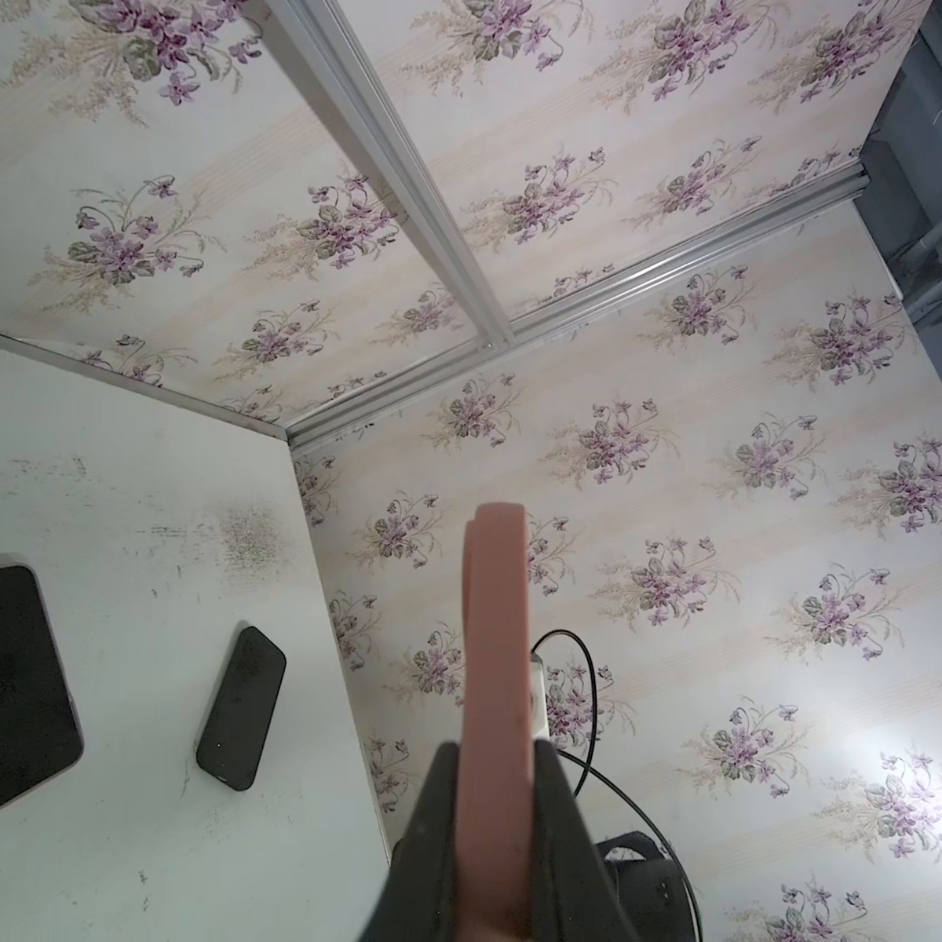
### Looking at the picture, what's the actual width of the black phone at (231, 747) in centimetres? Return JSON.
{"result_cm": 6.8}

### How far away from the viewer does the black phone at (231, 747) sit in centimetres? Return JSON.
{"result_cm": 54.0}

